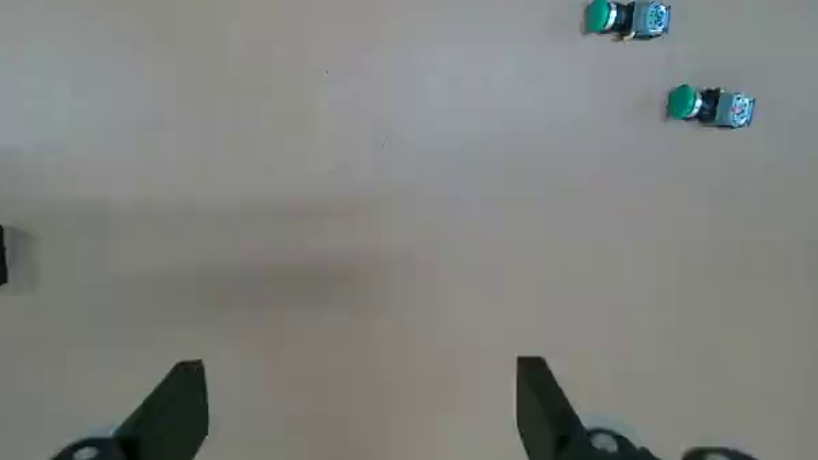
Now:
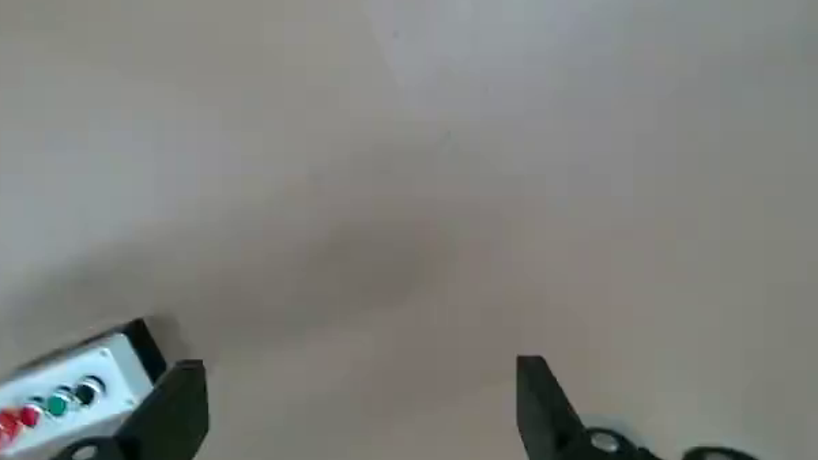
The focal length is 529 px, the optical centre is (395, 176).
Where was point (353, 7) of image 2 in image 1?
[300, 37]
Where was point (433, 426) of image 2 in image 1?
[229, 417]
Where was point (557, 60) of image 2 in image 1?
[445, 145]
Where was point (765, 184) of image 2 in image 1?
[569, 307]
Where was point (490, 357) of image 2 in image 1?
[301, 372]
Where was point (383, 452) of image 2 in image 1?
hidden
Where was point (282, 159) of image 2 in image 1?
[191, 135]
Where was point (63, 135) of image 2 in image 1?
[4, 37]
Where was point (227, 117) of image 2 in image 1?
[159, 82]
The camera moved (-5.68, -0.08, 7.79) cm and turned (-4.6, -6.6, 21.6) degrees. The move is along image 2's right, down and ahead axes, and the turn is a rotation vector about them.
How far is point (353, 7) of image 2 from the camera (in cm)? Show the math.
Match in image 1: (300, 37)
Lens distortion: small
Without the rotation = (300, 37) rotated by (4.6, 6.6, -21.6) degrees = (307, 29)
Parallax in x = 307 - 353 = -46 px
Pixels from centre = 307 - 395 = -88 px
Depth = (focal length · move right - pixels from centre · move ahead) / parallax = (529 · (-5.68) - (-88) · 7.79) / (-46) = (-3004.72 - (-685.52)) / (-46) = -2319.2 / (-46) = 50.4 cm
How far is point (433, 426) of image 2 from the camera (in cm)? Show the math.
Match in image 1: (229, 417)
Lens distortion: small
Without the rotation = (229, 417) rotated by (4.6, 6.6, -21.6) degrees = (383, 395)
Parallax in x = 383 - 433 = -50 px
Pixels from centre = 383 - 395 = -12 px
Depth = (focal length · move right - pixels from centre · move ahead) / parallax = (529 · (-5.68) - (-12) · 7.79) / (-50) = (-3004.72 - (-93.48)) / (-50) = -2911.24 / (-50) = 58.2 cm
